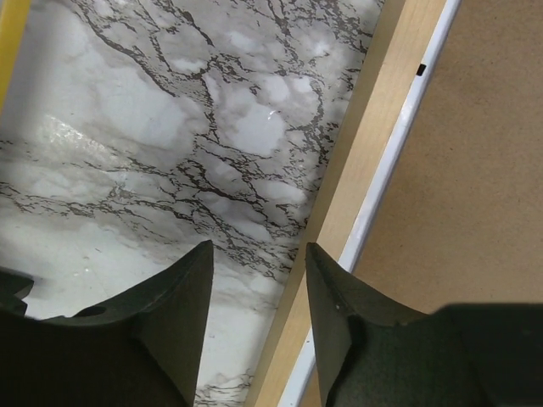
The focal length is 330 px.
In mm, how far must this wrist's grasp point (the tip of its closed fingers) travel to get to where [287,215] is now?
22

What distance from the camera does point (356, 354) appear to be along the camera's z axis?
0.198 ft

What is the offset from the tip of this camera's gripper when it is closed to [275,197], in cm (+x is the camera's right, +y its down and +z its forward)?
(0.7, -2.3, 0.5)

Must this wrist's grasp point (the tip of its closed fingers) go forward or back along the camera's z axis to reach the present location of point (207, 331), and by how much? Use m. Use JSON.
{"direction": "forward", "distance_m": 0.035}

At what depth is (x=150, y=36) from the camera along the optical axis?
0.115 meters

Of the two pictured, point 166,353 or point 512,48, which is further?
point 512,48

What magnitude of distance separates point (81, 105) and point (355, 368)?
4.88 inches

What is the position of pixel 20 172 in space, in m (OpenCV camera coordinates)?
(-0.098, -0.014, 0.127)

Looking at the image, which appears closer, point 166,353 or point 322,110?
point 166,353

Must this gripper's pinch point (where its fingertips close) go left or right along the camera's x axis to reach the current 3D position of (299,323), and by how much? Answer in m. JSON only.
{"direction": "right", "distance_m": 0.020}

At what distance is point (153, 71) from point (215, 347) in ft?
0.487

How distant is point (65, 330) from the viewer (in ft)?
0.143

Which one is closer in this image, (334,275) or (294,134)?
(334,275)

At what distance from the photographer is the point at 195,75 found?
124 mm

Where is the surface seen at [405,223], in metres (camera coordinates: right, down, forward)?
(0.067, 0.008, 0.170)

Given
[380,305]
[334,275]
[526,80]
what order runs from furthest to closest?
[526,80] → [334,275] → [380,305]

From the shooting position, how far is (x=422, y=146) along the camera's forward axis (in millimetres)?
152

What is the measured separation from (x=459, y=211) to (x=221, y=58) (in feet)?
0.460

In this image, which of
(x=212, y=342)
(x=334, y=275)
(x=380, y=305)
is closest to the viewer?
(x=380, y=305)

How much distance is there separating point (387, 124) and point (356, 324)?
0.307 ft

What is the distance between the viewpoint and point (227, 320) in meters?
0.183

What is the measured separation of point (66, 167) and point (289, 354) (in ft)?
0.474

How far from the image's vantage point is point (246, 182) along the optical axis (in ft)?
0.484

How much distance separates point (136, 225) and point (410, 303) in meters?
0.159

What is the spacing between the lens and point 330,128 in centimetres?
14.4

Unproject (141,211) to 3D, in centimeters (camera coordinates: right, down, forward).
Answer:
(-5.8, 0.2, 14.4)

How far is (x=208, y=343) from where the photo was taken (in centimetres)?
18.9
